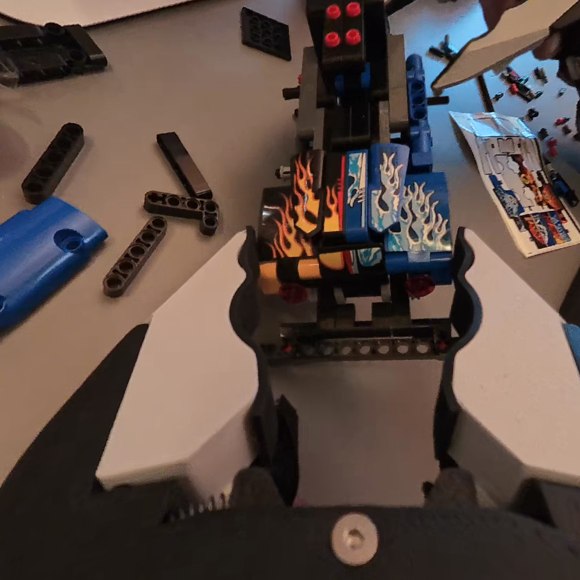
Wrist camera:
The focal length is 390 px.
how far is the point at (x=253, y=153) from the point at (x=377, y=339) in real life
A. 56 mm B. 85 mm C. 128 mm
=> C
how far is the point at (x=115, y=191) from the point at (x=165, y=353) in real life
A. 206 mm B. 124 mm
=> B
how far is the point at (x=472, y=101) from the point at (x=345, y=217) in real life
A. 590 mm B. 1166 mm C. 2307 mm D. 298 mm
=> D
